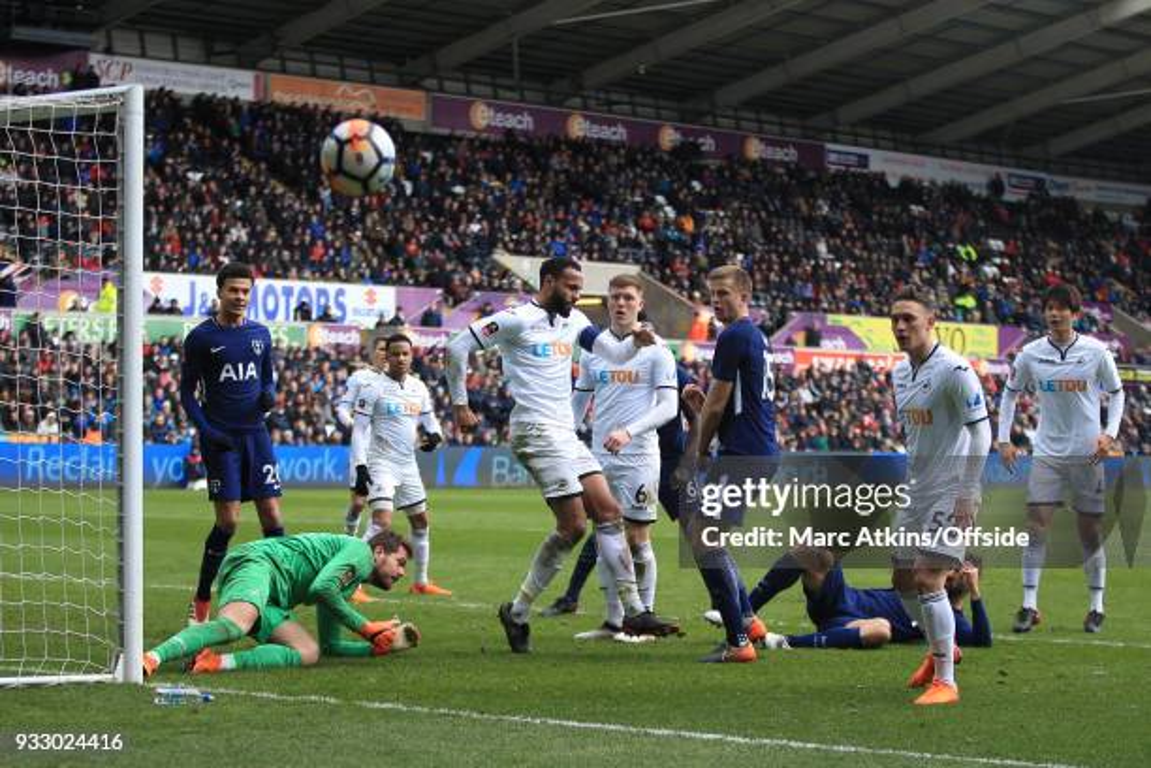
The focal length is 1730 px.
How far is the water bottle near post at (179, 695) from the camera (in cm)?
775.4
